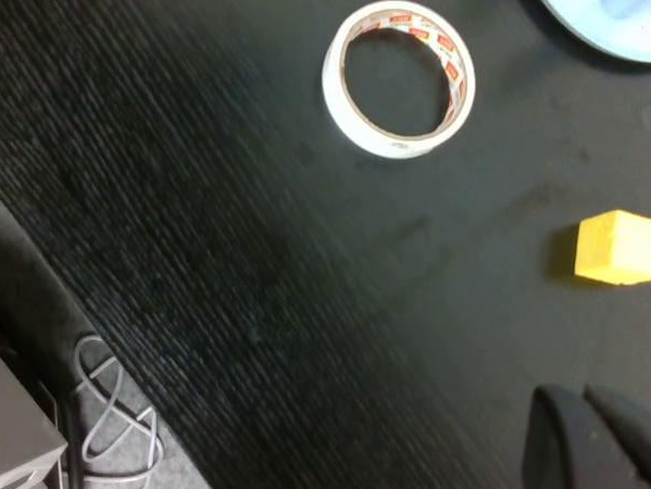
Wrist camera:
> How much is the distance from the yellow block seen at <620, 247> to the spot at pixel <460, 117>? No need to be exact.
0.13 m
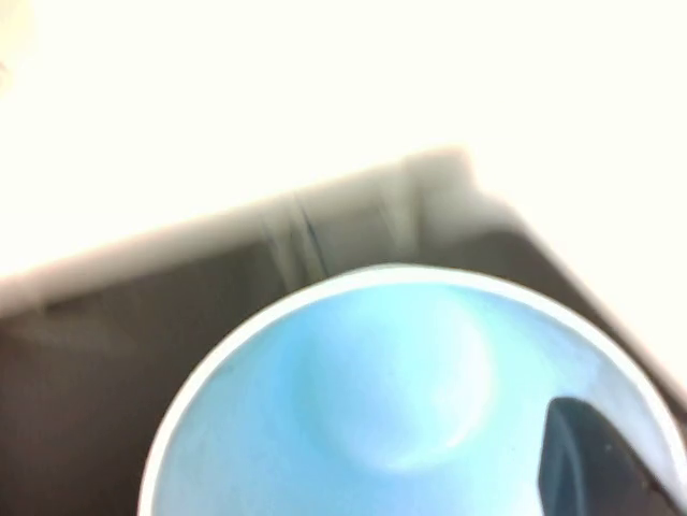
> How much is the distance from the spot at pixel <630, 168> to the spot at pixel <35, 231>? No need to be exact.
0.64 m
